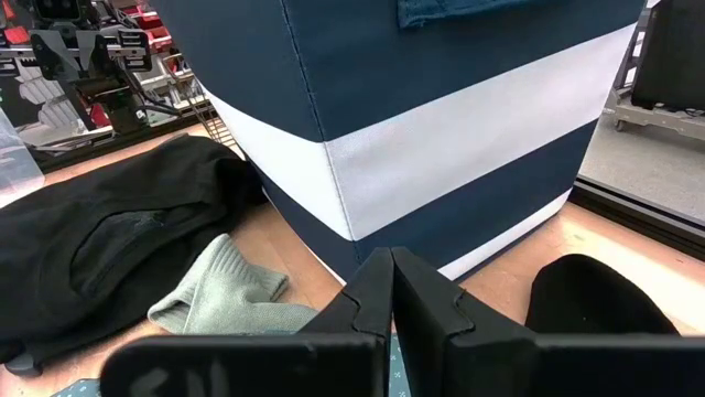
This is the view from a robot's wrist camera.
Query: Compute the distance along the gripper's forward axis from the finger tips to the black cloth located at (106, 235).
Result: 20.3 centimetres
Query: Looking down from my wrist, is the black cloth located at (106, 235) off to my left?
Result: yes
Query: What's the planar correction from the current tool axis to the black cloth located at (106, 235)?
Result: 24.5 centimetres to the left; 9.1 centimetres down
